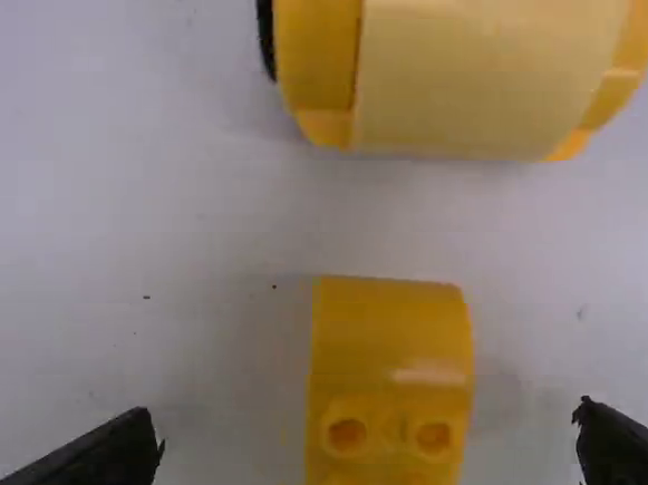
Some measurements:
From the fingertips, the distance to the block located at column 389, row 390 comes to 2.1cm.
